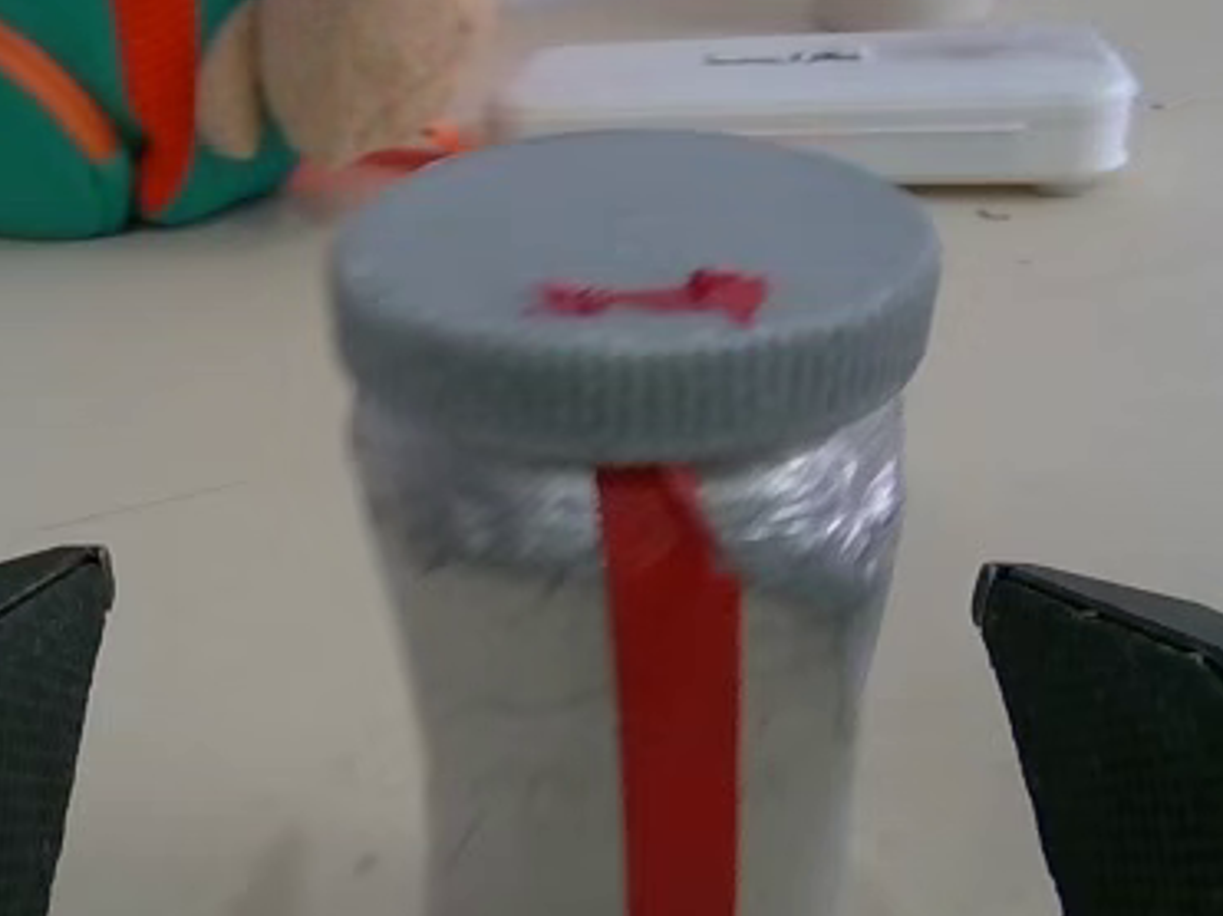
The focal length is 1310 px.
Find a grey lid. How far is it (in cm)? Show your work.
Location: (453, 341)
Edge pixels: (337, 298), (934, 298)
Size in pixels = 934 − 337 = 597 px
Actual size ≈ 4.2 cm
Distance from the camera = focal length × actual size / size in pixels = 1310 × 4.2 / 597 = 9.2 cm
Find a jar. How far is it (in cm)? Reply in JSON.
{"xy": [631, 350], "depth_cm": 8.1}
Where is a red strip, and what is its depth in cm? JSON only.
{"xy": [674, 594], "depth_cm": 8.7}
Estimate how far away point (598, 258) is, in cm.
9.3
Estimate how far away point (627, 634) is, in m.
0.089
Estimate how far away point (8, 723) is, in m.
0.080
